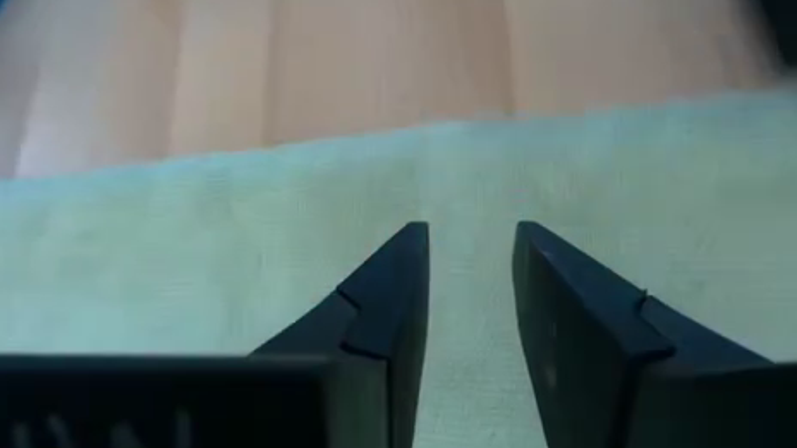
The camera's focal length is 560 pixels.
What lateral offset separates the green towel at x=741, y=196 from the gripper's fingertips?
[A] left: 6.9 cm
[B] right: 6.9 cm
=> B
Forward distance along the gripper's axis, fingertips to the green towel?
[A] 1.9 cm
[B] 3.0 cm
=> B
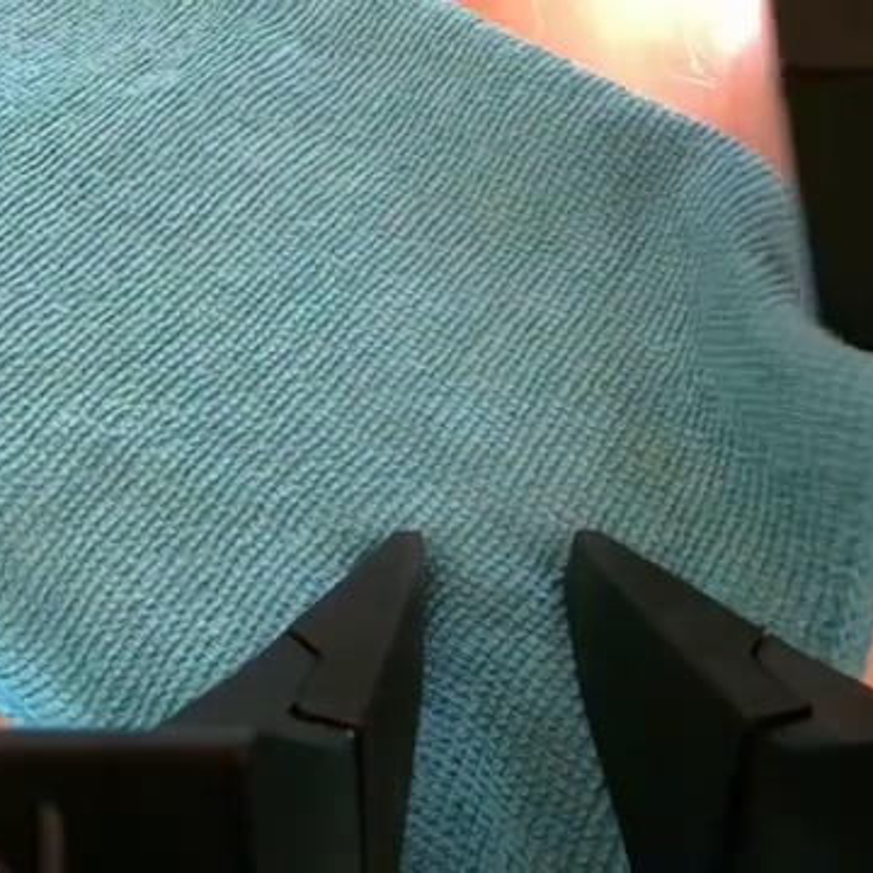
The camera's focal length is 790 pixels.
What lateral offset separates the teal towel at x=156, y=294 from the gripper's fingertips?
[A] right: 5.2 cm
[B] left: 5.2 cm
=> B
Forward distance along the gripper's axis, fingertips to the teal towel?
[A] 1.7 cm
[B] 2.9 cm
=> B
